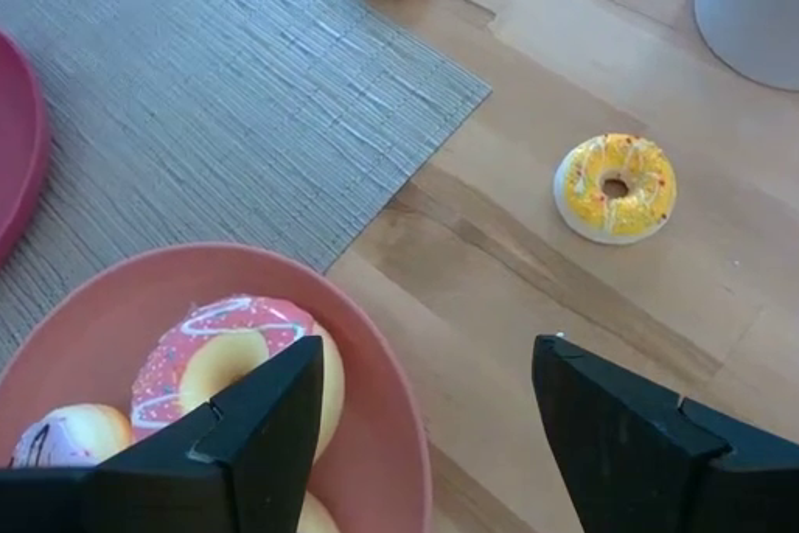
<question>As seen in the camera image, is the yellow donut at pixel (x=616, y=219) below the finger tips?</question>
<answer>No.</answer>
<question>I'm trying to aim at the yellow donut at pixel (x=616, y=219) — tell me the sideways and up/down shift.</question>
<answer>8.1cm right / 0.6cm up.</answer>
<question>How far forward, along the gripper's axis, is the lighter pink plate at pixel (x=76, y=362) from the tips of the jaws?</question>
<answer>10.8cm.</answer>
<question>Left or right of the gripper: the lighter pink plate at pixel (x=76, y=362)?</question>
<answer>Left.</answer>
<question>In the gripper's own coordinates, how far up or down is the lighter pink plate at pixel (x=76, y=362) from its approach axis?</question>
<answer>6.2cm down.</answer>
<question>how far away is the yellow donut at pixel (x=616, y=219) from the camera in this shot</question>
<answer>20.6cm.</answer>
